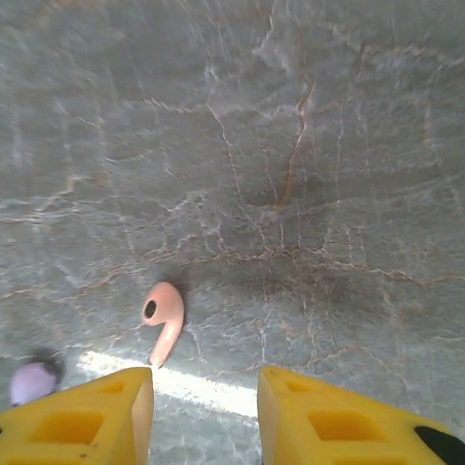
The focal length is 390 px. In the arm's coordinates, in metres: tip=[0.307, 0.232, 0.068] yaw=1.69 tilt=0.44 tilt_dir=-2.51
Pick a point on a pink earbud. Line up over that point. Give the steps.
Pink earbud: pixel (163, 307)
Spot straight below the gripper: (236, 325)
Gap right in the image ≈ -0.022 m
Gap up in the image ≈ 0.009 m
Image right, in the arm's axes = (cos(yaw), sin(yaw)) = (cos(1.69), sin(1.69)) = (-0.119, 0.993)
Image up, in the arm's axes = (-sin(yaw), cos(yaw)) = (-0.993, -0.119)
Move = gap right × image right + gap up × image up = -0.022 × (-0.119, 0.993) + 0.009 × (-0.993, -0.119) = (-0.006, -0.023) m
New position = tip + move = (0.307, 0.232) + (-0.006, -0.023) = (0.301, 0.209) m
Distance to move = √((-0.006)² + (-0.023)²) = 0.024 m
Lined up before the move (within 0.02 m)? 0.024 ≥ 0.02, so no
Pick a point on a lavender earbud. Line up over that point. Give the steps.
Lavender earbud: pixel (34, 380)
Spot straight below the gripper: (236, 325)
Gap right in the image ≈ -0.075 m
Gap up in the image ≈ -0.023 m
Image right, in the arm's axes = (cos(yaw), sin(yaw)) = (cos(1.69), sin(1.69)) = (-0.119, 0.993)
Image up, in the arm's axes = (-sin(yaw), cos(yaw)) = (-0.993, -0.119)
Move = gap right × image right + gap up × image up = -0.075 × (-0.119, 0.993) + (-0.023) × (-0.993, -0.119) = (0.032, -0.072) m
New position = tip + move = (0.307, 0.232) + (0.032, -0.072) = (0.339, 0.160) m
Distance to move = √(0.032² + (-0.072)²) = 0.079 m
Lined up before the move (within 0.02 m)? 0.079 ≥ 0.02, so no
